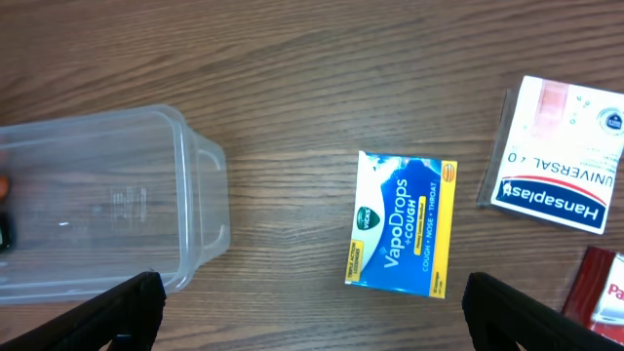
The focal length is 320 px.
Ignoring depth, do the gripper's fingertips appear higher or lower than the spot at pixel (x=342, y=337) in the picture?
Higher

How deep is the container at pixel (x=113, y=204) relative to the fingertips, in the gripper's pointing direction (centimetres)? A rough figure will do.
Approx. 22 cm

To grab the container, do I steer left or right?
Left

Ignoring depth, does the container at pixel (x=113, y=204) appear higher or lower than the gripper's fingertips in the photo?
Higher

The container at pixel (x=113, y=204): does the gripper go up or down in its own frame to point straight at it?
Down

